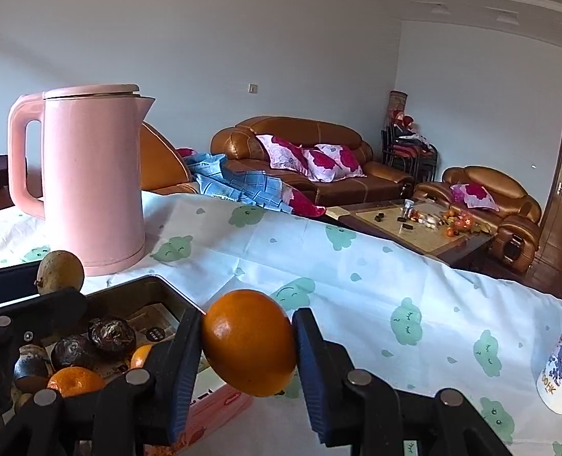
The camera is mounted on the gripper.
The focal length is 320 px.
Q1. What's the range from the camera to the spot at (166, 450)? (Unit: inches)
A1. It's 6.1 inches away.

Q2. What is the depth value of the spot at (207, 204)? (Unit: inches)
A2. Maybe 18.2 inches.

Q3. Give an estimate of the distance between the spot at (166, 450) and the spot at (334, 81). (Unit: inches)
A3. Just about 152.2 inches.

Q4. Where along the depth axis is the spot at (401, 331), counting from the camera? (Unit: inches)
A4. Estimated at 13.3 inches.

